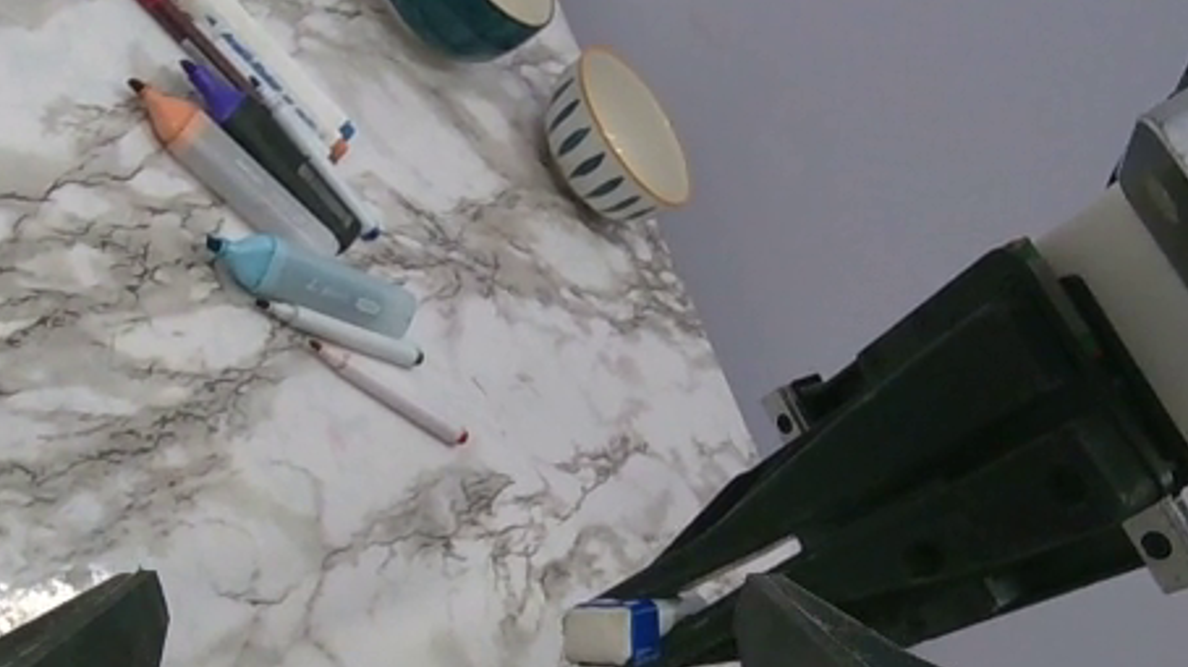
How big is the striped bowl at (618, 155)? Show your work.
Actual size ~ 10.0 cm
Opposite edges: (572, 66), (647, 215)
Size in pixels = sqrt((647 - 572)**2 + (215 - 66)**2) = 167 px
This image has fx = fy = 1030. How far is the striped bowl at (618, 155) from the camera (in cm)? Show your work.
Distance from the camera = focal length * actual size / size in pixels = 1030 * 10.0 / 167 = 61.7 cm
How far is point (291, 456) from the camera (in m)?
0.393
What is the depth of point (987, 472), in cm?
21.0
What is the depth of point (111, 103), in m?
0.389
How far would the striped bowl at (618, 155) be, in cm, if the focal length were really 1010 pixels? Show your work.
Distance from the camera = focal length * actual size / size in pixels = 1010 * 10.0 / 167 = 60.5 cm
